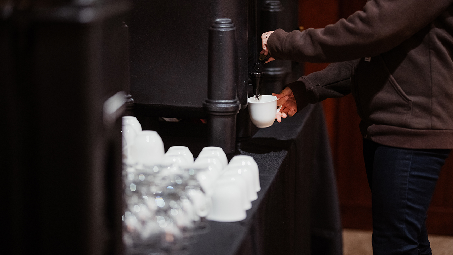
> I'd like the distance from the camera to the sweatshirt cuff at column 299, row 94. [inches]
79.9 in or so.
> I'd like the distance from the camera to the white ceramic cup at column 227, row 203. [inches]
59.0 in or so.
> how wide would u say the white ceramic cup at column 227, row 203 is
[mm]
Close to 86 mm.
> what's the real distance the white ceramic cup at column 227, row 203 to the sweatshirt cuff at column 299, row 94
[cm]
Just about 62.3 cm.
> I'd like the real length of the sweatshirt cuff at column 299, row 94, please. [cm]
Maybe 7.8 cm.
